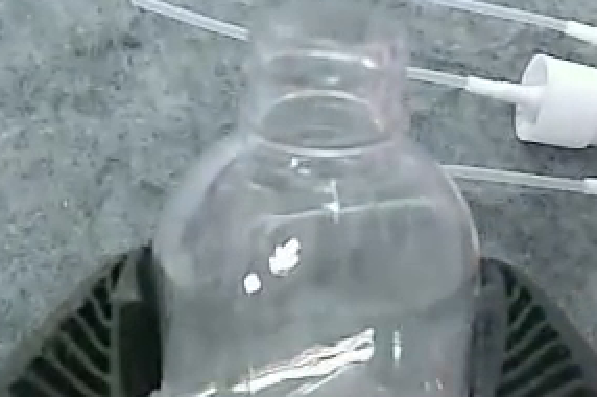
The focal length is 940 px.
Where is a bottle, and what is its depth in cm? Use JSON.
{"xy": [268, 258], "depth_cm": 13.6}
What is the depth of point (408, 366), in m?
0.135
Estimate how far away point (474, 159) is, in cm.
23.8
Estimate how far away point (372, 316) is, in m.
0.136
